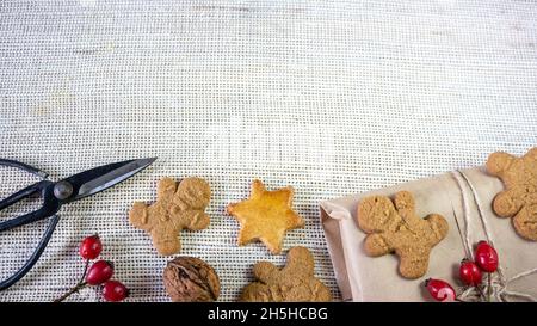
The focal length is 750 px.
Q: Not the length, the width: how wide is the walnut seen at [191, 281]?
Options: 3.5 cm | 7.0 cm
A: 3.5 cm
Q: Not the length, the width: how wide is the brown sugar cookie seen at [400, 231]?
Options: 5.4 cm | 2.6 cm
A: 5.4 cm
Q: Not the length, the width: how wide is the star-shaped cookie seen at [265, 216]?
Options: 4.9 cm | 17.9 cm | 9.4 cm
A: 4.9 cm
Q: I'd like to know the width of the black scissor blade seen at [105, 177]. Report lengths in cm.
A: 1.4 cm
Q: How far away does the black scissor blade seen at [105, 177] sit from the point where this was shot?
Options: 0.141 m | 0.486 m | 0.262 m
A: 0.486 m
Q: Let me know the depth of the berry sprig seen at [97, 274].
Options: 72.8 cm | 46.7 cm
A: 46.7 cm
